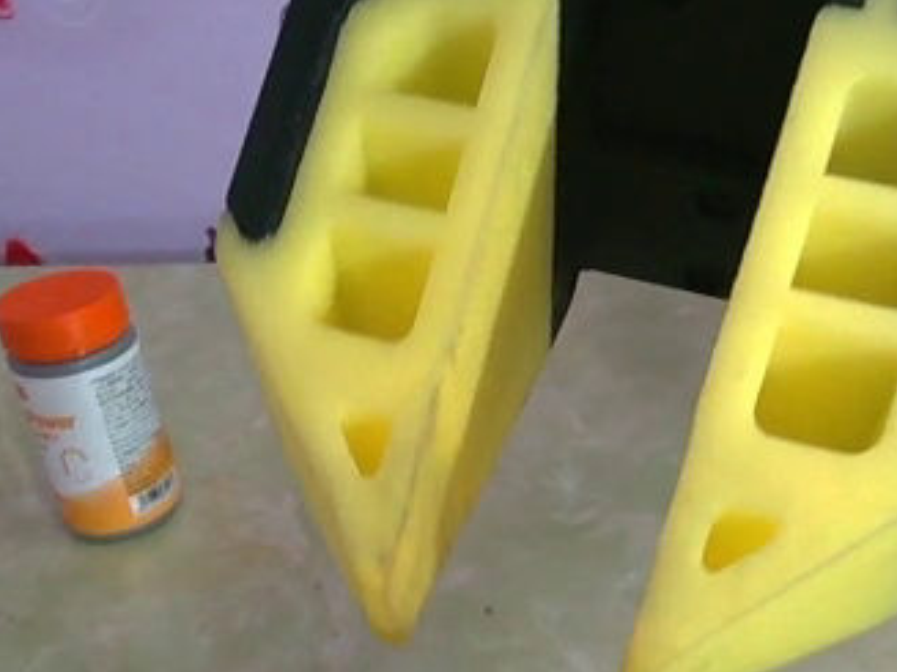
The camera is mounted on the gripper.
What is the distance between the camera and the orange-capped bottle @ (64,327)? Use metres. 0.422
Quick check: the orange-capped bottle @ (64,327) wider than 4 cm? Yep.
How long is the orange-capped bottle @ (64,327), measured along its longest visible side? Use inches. 4.5
